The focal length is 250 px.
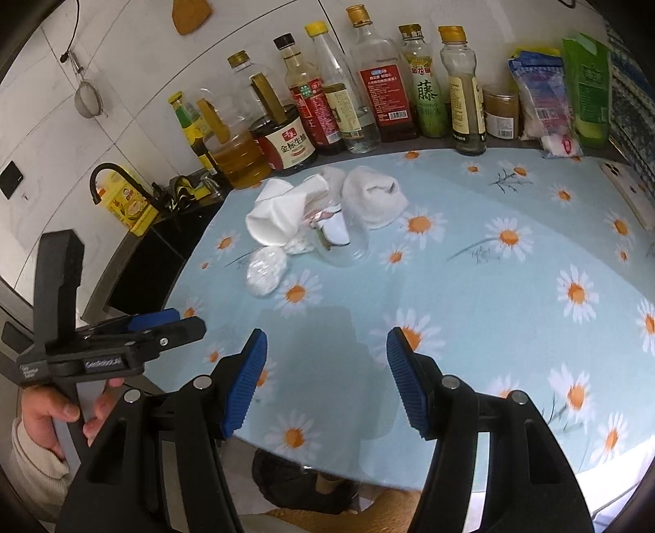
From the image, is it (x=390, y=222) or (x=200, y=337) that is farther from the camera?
(x=390, y=222)

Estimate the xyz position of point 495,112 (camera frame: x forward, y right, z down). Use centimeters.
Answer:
(26.9, 27.1, -25.2)

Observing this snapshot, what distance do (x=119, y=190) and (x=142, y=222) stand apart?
0.139 meters

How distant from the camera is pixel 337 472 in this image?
0.158 meters

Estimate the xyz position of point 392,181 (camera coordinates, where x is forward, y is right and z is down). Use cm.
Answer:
(25.1, 7.3, -9.8)

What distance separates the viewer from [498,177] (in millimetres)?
261

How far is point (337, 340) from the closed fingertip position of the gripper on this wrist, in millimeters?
105

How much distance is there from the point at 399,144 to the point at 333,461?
0.452m

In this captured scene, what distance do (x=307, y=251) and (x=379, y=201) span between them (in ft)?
0.352

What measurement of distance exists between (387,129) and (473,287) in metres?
0.312

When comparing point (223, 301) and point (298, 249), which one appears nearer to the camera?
point (298, 249)

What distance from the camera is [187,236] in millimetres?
669

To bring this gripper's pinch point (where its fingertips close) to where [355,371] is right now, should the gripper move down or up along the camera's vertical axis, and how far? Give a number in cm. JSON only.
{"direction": "down", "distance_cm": 5.0}

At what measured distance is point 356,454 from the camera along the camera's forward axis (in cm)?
16.3

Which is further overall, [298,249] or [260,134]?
[260,134]

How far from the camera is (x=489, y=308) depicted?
0.187 metres

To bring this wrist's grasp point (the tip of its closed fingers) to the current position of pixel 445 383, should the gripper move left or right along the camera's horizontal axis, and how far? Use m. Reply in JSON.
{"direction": "right", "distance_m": 0.040}

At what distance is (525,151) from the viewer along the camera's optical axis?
0.879 feet

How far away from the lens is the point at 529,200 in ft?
0.732

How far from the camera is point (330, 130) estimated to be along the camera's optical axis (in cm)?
39.5

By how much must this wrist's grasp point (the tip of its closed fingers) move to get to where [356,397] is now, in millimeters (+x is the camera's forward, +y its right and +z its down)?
(64, 26, 69)

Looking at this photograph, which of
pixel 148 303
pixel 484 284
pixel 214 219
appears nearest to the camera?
pixel 484 284

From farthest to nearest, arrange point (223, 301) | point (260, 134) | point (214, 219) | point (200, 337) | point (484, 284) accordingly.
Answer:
point (214, 219) > point (260, 134) > point (223, 301) > point (484, 284) > point (200, 337)

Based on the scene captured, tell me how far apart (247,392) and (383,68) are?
42.1cm

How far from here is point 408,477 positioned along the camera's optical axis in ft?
0.447

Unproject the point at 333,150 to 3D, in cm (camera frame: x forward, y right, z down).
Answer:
(42.9, 1.6, -22.6)

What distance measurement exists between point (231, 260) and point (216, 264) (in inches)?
1.36
